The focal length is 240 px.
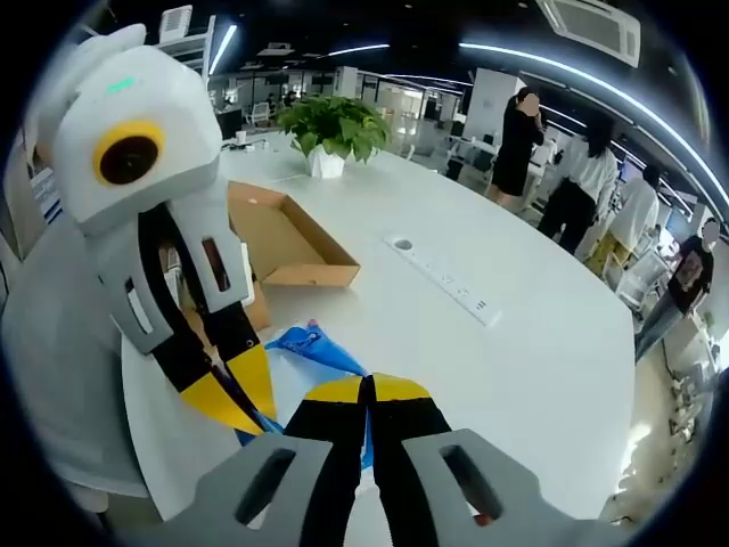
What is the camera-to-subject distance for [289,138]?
1.351m

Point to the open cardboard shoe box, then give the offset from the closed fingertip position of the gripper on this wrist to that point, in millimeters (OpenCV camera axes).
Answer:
[285,237], offset (-160, -115, 298)

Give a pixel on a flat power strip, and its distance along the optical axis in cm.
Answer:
(448,285), 43.8 cm

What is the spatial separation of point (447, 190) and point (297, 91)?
21.517ft

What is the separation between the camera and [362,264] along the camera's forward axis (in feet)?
1.487

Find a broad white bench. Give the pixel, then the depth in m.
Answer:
[535, 342], 0.344 m

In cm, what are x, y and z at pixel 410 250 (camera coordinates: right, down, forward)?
(9.7, -4.3, 51.0)

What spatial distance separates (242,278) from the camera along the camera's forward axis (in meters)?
0.104

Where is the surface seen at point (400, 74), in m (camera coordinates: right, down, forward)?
(0.912, -5.103, 4.698)

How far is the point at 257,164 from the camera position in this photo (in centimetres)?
88.3

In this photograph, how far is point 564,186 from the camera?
4.176 feet

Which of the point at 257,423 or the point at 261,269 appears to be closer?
the point at 257,423

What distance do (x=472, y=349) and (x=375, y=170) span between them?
0.809m

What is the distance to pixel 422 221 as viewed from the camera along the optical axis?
620mm

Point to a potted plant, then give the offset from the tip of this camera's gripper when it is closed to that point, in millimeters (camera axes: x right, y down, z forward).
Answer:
(328, 128), offset (-122, -480, 498)

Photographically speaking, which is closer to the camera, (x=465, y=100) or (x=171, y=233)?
(x=171, y=233)

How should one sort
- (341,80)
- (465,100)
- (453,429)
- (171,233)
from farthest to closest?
(341,80)
(465,100)
(453,429)
(171,233)

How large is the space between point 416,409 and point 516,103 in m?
1.876

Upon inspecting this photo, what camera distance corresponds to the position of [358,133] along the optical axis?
0.638 m

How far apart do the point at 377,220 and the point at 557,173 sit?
5.859ft

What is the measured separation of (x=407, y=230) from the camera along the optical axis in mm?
574
